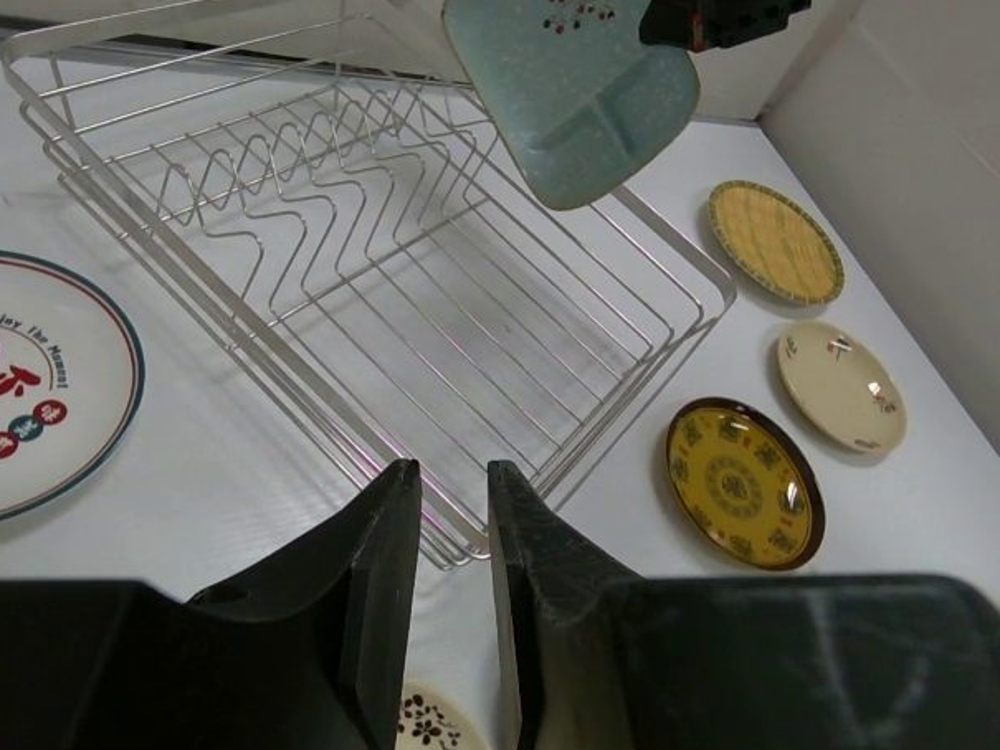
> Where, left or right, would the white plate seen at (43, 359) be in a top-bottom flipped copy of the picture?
left
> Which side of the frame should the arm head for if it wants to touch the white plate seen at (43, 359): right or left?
left
